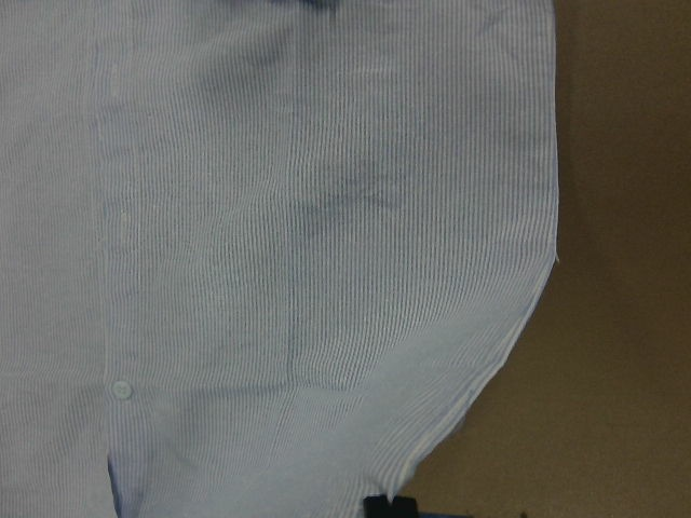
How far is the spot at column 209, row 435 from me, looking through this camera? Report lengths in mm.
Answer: Approximately 314 mm
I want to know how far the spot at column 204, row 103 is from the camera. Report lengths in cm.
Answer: Approximately 30.5 cm
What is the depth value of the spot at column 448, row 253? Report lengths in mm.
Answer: Approximately 280 mm
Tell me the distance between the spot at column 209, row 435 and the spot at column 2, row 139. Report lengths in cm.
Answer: Approximately 24.2 cm
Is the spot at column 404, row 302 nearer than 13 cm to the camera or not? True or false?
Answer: False
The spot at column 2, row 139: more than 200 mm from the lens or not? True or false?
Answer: True
